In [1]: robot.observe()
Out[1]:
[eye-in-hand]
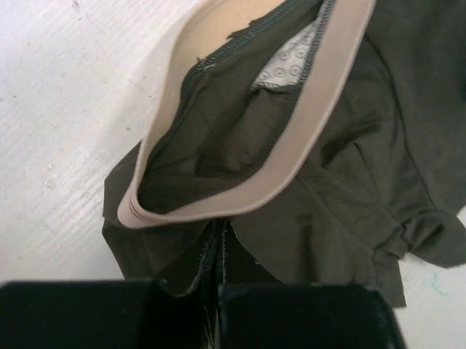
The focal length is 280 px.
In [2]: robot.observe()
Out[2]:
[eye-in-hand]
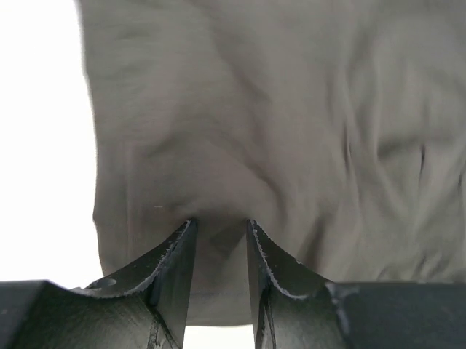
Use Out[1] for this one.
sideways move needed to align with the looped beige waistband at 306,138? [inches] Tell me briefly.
1.9 in to the right or so.
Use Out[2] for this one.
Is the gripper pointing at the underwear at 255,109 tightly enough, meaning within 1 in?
no
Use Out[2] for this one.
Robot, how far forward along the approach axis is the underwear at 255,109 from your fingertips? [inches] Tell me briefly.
Close to 1.7 in.
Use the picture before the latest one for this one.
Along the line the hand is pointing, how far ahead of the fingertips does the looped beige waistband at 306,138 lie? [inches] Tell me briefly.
1.7 in forward.
